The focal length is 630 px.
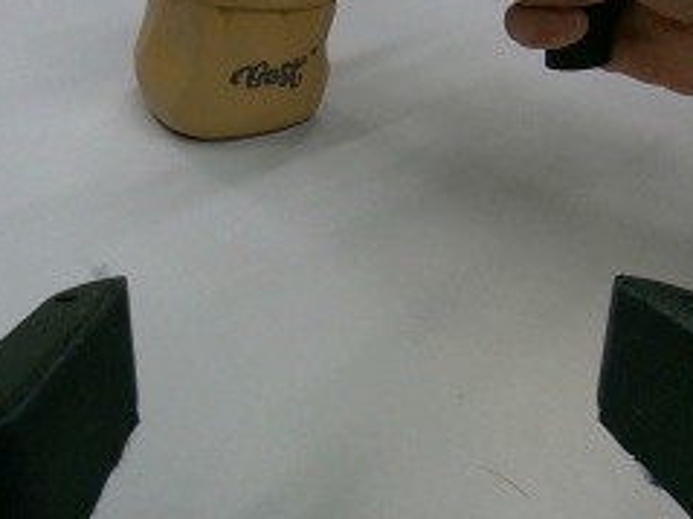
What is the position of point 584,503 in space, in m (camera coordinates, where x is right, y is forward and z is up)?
(0.067, 0.179, -0.069)

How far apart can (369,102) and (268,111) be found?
7.3cm

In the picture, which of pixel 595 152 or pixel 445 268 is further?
pixel 595 152

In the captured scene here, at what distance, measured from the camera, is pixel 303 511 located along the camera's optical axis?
0.526 ft

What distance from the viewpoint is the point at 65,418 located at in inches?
2.83

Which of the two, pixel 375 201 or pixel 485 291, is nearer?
pixel 485 291

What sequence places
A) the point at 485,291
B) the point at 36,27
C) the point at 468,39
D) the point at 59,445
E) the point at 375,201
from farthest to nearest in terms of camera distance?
the point at 468,39
the point at 36,27
the point at 375,201
the point at 485,291
the point at 59,445

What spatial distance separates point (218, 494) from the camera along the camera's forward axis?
159mm

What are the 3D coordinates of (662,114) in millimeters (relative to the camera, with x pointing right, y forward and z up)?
(183, 373, 84)

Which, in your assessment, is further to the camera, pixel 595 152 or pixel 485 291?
pixel 595 152

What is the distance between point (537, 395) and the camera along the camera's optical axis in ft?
0.668

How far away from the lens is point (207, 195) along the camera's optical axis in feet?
0.798

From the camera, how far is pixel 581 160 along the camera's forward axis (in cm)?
31.7

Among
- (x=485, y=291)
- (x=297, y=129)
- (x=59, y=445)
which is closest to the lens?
(x=59, y=445)

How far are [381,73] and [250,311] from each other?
189 millimetres

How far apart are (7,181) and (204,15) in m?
0.095

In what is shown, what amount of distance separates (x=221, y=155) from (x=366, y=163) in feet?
0.208

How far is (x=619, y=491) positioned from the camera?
0.184 m

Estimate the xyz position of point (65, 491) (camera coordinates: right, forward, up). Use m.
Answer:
(-0.033, 0.072, -0.027)

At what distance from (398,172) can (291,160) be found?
4.7 cm

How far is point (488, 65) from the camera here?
0.378 metres

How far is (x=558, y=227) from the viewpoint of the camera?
273 millimetres

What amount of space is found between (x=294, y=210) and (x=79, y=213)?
0.079 metres
